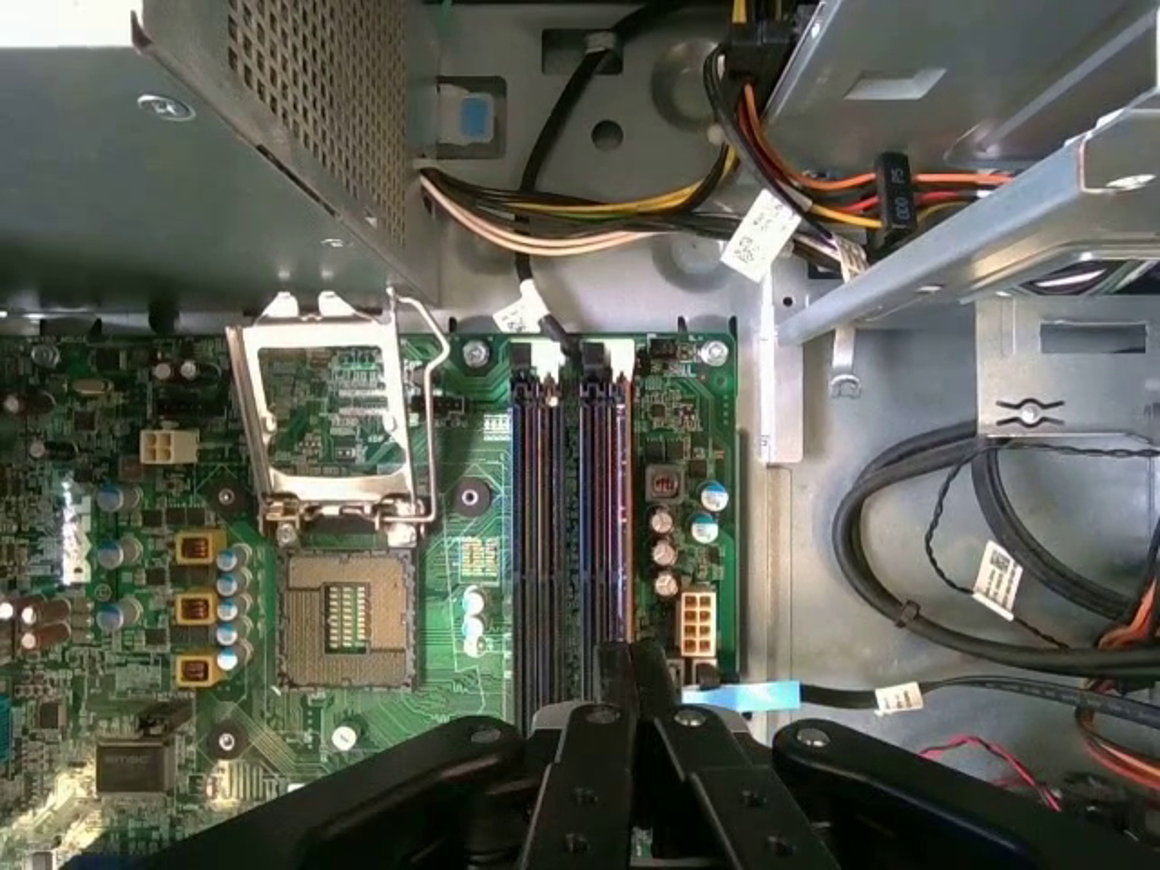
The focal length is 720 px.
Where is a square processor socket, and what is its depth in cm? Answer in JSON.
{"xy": [348, 602], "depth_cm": 21.6}
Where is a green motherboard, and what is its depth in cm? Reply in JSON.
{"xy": [200, 666], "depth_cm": 21.0}
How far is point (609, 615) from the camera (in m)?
0.208
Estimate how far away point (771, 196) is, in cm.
18.5
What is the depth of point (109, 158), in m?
0.105
